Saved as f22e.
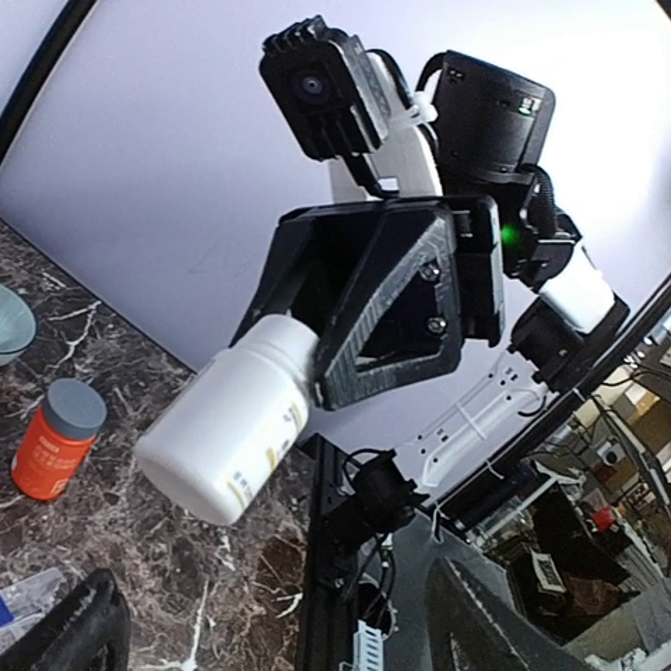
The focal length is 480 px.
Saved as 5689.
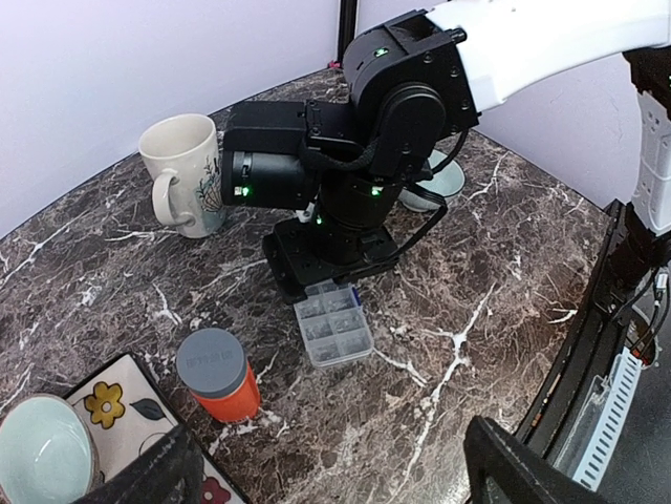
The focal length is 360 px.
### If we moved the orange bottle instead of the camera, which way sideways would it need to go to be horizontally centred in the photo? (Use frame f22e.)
right

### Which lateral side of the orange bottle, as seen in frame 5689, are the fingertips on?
right

